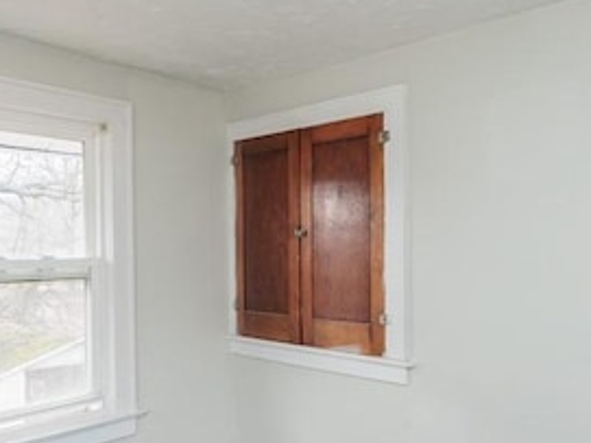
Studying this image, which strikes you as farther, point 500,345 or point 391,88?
point 391,88

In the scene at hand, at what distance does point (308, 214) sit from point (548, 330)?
4.04 ft

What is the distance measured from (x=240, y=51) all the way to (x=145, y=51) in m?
0.41

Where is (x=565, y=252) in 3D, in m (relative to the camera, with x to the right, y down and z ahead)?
(0.96, 0.12, 1.95)

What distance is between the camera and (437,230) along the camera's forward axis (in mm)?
2304

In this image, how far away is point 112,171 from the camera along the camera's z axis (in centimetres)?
269

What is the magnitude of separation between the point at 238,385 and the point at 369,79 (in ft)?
5.83

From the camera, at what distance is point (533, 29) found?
2.07 m

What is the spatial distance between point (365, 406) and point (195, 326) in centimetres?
102

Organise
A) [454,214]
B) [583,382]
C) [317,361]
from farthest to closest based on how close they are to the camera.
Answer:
[317,361] > [454,214] > [583,382]

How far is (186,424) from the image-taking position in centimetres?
292

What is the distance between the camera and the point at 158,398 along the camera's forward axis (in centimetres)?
281

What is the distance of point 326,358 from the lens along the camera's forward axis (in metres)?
2.70

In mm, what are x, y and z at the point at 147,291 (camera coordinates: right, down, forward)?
(-717, 357, 2804)

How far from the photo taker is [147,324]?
2793 millimetres

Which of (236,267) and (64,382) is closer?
(64,382)

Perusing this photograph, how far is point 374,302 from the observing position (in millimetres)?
2468

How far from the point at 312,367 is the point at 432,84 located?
144 centimetres

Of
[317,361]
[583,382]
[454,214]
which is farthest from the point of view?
[317,361]

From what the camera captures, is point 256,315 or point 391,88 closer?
point 391,88

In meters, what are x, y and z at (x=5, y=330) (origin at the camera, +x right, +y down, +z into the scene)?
(-1.19, 0.46, 2.38)

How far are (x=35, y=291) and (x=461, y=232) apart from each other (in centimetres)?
181

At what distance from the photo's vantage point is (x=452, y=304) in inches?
88.3
